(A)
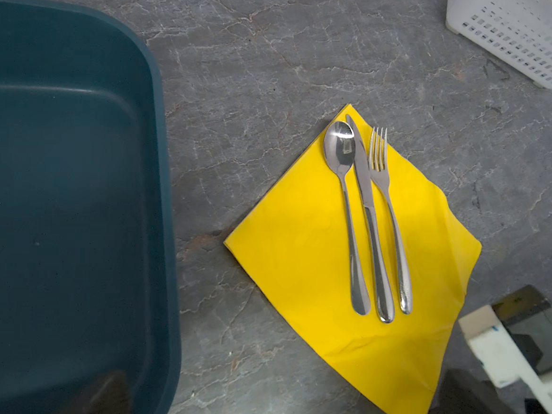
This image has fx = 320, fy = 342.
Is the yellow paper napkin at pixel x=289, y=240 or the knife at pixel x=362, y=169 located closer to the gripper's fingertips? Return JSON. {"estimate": "yellow paper napkin"}
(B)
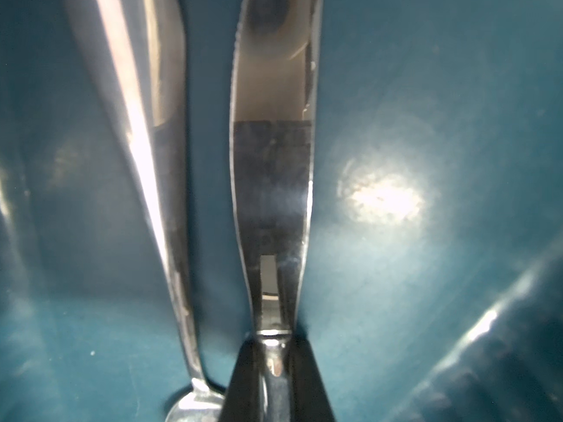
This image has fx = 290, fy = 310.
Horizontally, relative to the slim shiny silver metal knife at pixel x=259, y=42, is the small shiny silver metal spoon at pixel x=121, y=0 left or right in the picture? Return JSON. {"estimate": "left"}
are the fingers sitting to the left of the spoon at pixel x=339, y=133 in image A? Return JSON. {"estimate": true}
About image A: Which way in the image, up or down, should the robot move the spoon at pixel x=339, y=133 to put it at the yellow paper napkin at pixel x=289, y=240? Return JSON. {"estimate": "down"}
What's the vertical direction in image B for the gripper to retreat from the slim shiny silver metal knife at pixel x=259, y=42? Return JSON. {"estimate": "down"}
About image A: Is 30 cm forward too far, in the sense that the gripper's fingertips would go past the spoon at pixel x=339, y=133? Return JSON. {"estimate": true}
